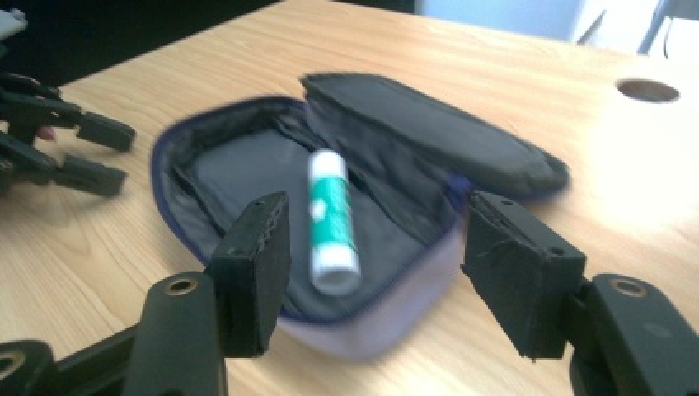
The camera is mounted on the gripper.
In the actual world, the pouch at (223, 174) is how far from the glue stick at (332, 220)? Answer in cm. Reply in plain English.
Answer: Best guess: 11.3 cm.
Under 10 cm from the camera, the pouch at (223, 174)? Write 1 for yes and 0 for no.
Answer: 0
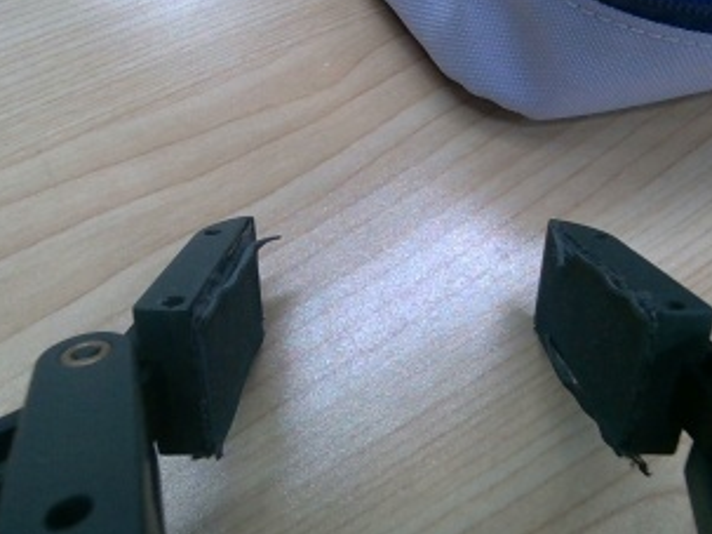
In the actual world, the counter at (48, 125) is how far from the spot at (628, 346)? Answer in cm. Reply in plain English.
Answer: Best guess: 14.1 cm.
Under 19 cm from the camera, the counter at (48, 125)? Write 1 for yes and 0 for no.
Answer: 1
